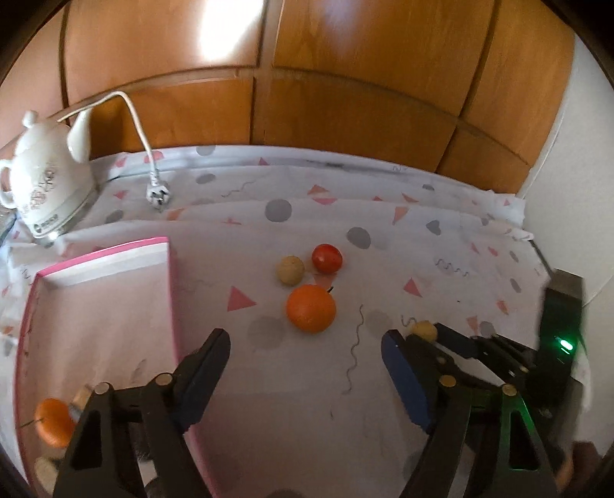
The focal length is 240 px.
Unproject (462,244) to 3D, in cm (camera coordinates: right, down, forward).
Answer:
(25.0, -3.5, 31.1)

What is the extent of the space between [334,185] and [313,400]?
0.28 meters

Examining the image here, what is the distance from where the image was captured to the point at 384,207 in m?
0.29

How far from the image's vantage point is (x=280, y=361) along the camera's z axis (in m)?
0.17

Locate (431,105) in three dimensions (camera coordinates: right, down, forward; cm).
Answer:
(23.2, -29.6, 31.1)

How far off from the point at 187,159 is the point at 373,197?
29.5cm

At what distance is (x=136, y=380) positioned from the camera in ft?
0.42

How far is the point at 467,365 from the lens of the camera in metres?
0.18

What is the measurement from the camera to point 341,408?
149 mm

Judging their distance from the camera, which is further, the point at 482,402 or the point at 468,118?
the point at 468,118

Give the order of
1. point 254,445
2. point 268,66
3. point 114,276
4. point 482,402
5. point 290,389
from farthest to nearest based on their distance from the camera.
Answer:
point 268,66
point 114,276
point 290,389
point 254,445
point 482,402

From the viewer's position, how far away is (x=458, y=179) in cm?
44.1

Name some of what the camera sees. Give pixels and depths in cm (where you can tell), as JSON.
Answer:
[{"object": "tan round fruit", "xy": [291, 270], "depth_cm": 20.3}, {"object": "pink box", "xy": [167, 292]}, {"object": "red tomato", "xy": [326, 258], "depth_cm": 22.1}, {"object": "white kettle", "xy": [44, 180]}, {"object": "small orange fruit", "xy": [54, 421]}]

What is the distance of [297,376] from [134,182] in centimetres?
35.8

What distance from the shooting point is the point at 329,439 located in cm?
13.2

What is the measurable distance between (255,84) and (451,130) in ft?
1.24

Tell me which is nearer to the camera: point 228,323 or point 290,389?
point 290,389

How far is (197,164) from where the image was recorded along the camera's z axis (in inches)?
12.42
